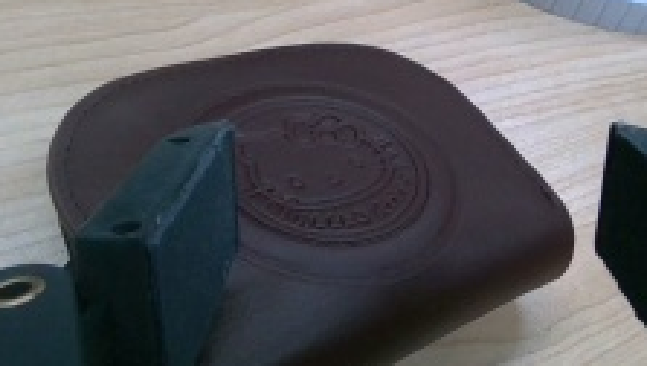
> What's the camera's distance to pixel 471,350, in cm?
15.6 cm
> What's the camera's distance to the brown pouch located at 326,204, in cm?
13.5 cm
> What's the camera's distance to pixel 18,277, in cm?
7.1 cm
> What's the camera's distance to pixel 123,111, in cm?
14.5 cm
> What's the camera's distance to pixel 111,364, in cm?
7.3 cm
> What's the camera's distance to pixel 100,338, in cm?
7.0 cm
